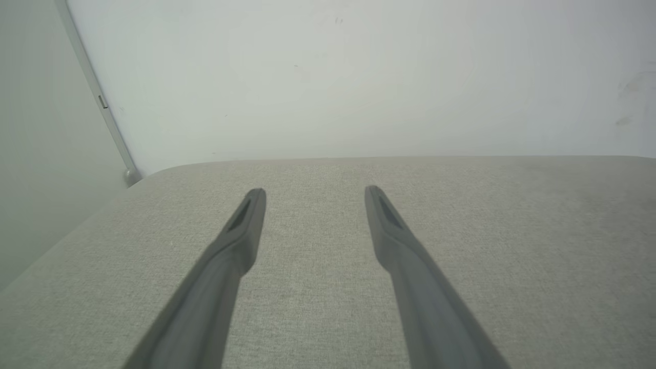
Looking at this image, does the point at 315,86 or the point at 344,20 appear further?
the point at 315,86

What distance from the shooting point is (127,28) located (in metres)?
0.61

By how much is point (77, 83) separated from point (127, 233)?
0.58m

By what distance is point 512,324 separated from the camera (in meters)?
0.20

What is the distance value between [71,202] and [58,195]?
0.04 m

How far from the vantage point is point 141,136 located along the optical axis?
2.486ft

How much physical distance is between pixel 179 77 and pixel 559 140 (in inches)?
41.43

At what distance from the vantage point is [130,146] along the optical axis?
0.78 m

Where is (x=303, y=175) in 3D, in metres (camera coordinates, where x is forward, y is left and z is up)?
(0.445, 0.045, 0.001)

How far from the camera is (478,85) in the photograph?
0.62 m

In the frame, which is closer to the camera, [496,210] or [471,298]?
[471,298]

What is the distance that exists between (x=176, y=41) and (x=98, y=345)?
666 millimetres

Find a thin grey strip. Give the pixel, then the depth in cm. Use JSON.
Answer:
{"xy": [97, 97], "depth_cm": 67.5}

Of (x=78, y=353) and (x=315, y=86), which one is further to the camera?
(x=315, y=86)

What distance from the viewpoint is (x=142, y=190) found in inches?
17.30

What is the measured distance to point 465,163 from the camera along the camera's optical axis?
1.514 ft

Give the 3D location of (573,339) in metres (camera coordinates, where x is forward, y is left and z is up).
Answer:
(0.190, -0.199, -0.134)

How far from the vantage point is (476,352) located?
1.92 inches
